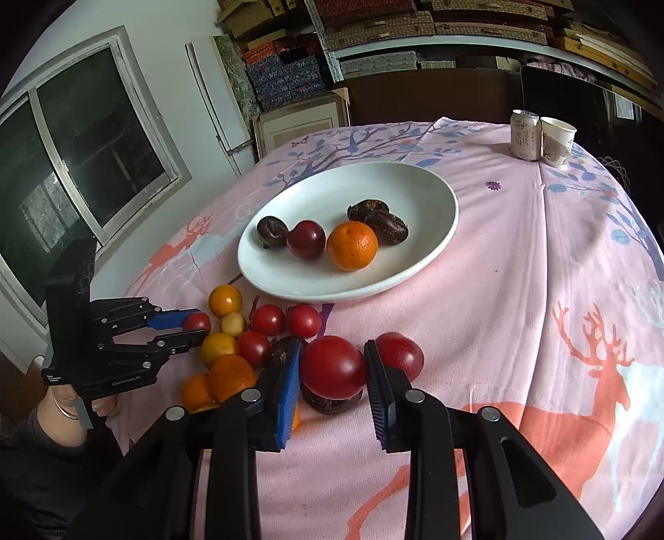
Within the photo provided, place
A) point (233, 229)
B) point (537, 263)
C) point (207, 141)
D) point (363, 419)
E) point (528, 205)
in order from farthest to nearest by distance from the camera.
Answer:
point (207, 141)
point (233, 229)
point (528, 205)
point (537, 263)
point (363, 419)

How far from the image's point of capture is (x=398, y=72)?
87.1 cm

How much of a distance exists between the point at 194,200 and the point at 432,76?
4.532 ft

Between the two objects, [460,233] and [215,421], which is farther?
[460,233]

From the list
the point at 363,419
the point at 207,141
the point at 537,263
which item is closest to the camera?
the point at 363,419

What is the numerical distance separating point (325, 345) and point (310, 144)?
66.4 cm

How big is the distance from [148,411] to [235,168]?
5.094 feet

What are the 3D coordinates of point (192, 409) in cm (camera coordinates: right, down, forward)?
(-11.4, 10.2, 16.5)

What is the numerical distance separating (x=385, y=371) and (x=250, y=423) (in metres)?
0.06

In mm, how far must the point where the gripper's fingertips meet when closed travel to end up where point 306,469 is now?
91

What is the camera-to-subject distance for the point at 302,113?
117.7 cm

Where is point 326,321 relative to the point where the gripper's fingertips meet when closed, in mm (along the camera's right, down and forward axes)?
(-7, -3, 96)

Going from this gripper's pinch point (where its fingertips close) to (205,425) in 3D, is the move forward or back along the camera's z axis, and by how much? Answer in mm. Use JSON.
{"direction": "back", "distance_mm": 62}

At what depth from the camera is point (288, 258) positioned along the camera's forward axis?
0.959 ft

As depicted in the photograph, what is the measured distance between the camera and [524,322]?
0.532 feet

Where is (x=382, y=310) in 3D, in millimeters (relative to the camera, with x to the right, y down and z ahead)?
(42, 23, 216)

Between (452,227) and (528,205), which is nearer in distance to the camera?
(452,227)

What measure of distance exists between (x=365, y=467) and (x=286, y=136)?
60.94 inches

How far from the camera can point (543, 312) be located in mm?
160

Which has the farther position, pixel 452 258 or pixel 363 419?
pixel 452 258

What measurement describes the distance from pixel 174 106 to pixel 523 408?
165.7 centimetres

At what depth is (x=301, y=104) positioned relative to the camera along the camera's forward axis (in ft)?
3.83

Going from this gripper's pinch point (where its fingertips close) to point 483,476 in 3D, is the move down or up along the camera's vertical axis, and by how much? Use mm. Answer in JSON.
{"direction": "down", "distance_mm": 18}

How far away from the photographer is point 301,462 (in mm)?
142

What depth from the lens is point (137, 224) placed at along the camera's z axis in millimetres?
971

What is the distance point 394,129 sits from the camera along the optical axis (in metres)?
0.54

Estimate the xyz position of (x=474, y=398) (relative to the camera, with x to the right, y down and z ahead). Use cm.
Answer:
(9.5, 7.7, 14.1)
